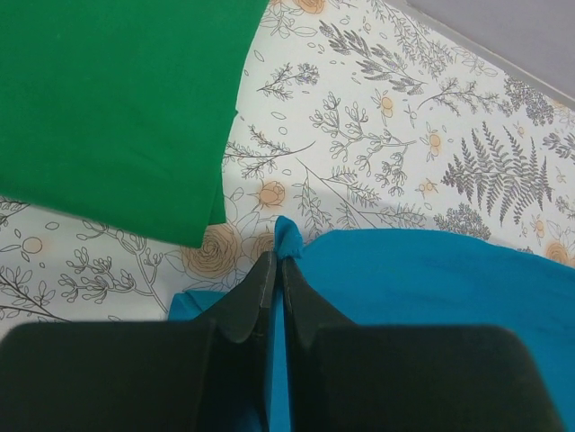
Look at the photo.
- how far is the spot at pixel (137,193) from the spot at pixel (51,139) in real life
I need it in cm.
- 4.8 cm
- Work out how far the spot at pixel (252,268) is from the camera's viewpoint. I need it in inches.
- 4.8 in
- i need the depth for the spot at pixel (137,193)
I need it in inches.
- 7.6 in
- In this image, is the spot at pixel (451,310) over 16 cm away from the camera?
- yes
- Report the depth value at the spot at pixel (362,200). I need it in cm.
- 27.4 cm
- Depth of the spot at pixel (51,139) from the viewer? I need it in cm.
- 17.4 cm
